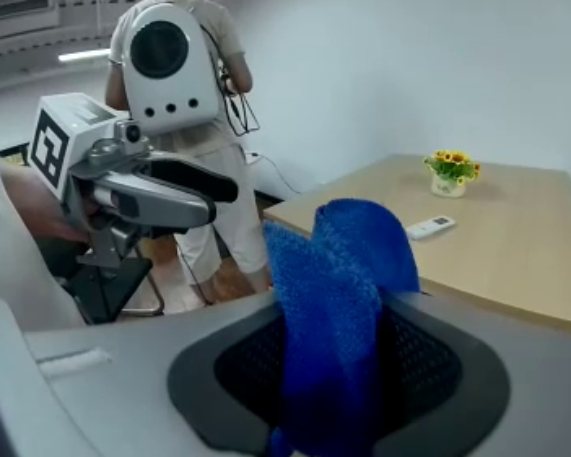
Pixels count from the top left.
<question>From this vantage point, how far off is the surface at [275, 51]? Give it in cm. Reply in plain English.</question>
<answer>The surface at [275, 51] is at a depth of 195.3 centimeters.</answer>
<question>Seen from the camera, which is farther off, the surface at [565, 43] or the surface at [387, 41]? Reply in plain English.</question>
<answer>Checking the surface at [565, 43] against the surface at [387, 41], the farther from the camera turns out to be the surface at [387, 41].</answer>
<question>What's the depth of the surface at [545, 108] in this frame? Give it in cm. Reply in plain English.</question>
<answer>The camera sees the surface at [545, 108] at a depth of 62.6 centimeters.</answer>
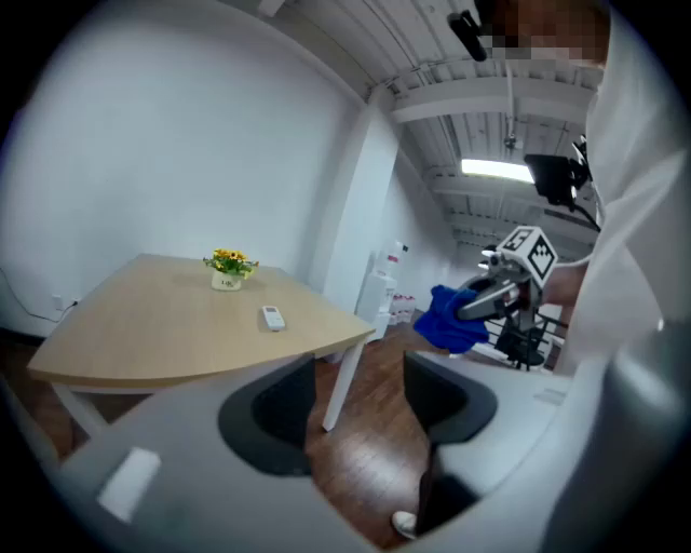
<question>From this vantage point, how far off is the surface at [458, 196]? Give it in cm. Reply in plain English.</question>
<answer>The surface at [458, 196] is at a depth of 292.2 centimeters.</answer>
<question>Seen from the camera, which is farther off, the surface at [388, 264] or the surface at [269, 258]? Reply in plain English.</question>
<answer>Checking the surface at [388, 264] against the surface at [269, 258], the farther from the camera turns out to be the surface at [388, 264].</answer>
<question>What's the depth of the surface at [442, 212] in this frame? Give it in cm. Reply in plain English.</question>
<answer>The camera sees the surface at [442, 212] at a depth of 340.8 centimeters.</answer>
